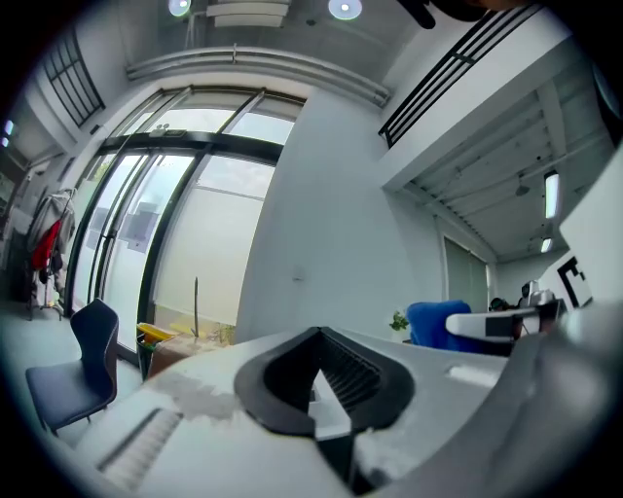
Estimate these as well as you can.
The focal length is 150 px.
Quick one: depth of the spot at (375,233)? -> roughly 1.31 m
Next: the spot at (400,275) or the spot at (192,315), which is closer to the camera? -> the spot at (192,315)
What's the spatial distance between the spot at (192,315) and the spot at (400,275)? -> roughly 1.93 m
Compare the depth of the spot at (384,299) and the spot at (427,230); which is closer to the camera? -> the spot at (384,299)
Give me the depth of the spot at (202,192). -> roughly 1.21 m
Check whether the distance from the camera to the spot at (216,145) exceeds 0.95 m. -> yes
